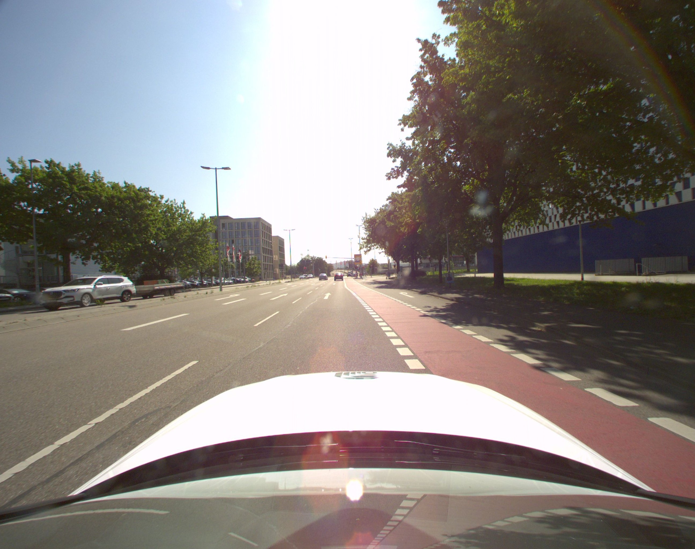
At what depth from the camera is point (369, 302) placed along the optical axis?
13.6m

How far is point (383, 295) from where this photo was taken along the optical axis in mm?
17490

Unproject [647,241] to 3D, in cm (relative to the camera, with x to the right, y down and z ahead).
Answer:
(2282, -243, 2012)

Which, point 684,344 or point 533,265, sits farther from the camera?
point 533,265

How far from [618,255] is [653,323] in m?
22.5

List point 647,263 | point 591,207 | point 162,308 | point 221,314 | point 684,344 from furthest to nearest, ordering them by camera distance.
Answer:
point 647,263, point 591,207, point 162,308, point 221,314, point 684,344

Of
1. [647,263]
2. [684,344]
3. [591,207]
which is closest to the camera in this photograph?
[684,344]

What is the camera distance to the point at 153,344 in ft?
18.8

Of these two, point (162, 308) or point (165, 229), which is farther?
point (165, 229)

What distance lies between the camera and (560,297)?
1161 centimetres

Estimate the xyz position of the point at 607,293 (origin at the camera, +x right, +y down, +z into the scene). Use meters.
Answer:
(11.79, 0.92, 12.00)

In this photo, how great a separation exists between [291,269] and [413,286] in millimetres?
31044

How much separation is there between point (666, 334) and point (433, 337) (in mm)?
4551

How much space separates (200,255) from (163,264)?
15.1 feet

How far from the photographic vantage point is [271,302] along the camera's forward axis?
14109mm

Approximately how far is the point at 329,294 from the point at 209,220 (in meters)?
25.3

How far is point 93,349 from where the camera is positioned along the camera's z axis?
551 cm

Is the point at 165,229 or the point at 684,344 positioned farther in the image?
the point at 165,229

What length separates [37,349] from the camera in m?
5.47

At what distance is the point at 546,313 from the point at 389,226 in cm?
2343

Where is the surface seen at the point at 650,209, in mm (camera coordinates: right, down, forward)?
(22721, -4769, 19829)

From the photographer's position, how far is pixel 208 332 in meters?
7.09

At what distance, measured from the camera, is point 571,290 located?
13.8 metres
